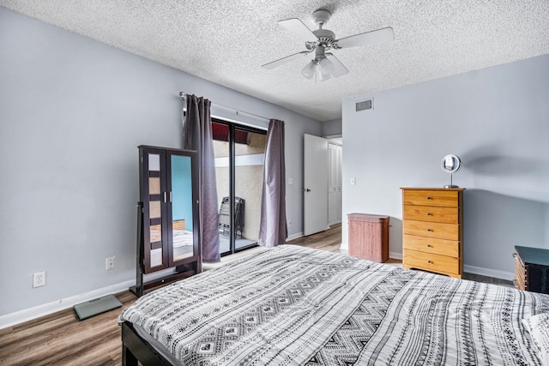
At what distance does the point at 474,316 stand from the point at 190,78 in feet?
11.5

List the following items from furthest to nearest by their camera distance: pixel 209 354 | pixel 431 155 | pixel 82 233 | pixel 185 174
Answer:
pixel 431 155 → pixel 185 174 → pixel 82 233 → pixel 209 354

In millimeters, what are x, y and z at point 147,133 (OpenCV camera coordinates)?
(-1444, -564, 2912)

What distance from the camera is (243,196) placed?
4.87 meters

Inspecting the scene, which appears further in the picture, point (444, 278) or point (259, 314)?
point (444, 278)

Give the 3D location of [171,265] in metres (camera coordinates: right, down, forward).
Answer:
(-1.10, 0.88, 2.76)

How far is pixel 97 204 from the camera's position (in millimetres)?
2525

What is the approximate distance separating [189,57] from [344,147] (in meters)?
2.69

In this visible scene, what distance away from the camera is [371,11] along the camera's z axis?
2.07 m

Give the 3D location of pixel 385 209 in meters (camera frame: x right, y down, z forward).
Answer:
(1.68, 0.40, 3.88)

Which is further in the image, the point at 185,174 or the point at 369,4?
the point at 185,174

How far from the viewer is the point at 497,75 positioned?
304cm

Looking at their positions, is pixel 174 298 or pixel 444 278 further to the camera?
pixel 444 278

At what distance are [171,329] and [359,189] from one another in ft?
11.8

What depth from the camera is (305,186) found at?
518 centimetres

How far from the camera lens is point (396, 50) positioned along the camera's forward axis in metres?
2.69

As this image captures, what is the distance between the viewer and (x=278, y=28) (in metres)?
2.33

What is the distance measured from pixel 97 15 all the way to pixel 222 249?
3206 mm

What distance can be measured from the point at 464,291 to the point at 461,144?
2553mm

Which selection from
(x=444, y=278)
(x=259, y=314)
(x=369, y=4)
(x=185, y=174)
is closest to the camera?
(x=259, y=314)

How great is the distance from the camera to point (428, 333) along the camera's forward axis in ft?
3.39

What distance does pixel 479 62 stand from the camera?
2943mm

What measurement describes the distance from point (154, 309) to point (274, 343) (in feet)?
2.13
